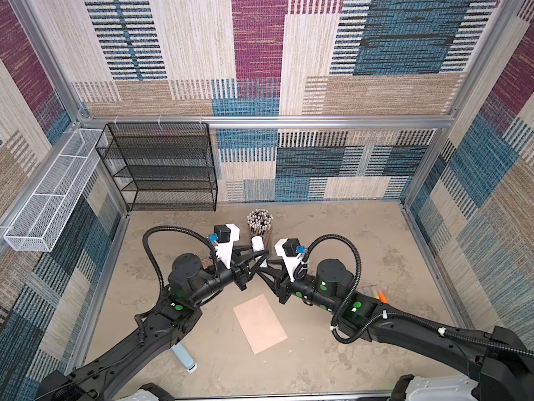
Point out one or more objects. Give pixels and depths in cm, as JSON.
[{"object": "pink paper envelope", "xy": [258, 320], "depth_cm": 91.3}, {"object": "black wire mesh shelf", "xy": [155, 166], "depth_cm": 111.4}, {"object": "white wire mesh basket", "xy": [73, 164], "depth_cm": 87.2}]
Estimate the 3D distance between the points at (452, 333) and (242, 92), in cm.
80.9
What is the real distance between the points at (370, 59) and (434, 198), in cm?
55.2
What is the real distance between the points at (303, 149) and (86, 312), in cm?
93.9
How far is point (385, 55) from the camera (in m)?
0.822
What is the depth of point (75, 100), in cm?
89.4
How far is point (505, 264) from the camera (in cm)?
78.3
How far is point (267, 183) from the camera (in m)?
1.201
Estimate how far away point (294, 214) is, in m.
1.195
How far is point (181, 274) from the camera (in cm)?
56.1
